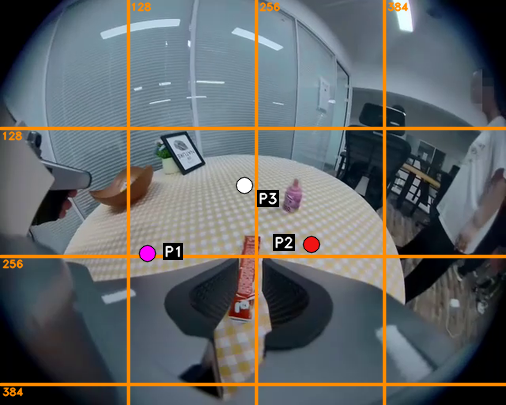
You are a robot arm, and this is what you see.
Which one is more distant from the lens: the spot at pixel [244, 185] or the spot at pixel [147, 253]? the spot at pixel [244, 185]
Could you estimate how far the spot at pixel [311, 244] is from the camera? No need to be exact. 18 cm
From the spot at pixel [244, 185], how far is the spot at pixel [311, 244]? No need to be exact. 25 cm
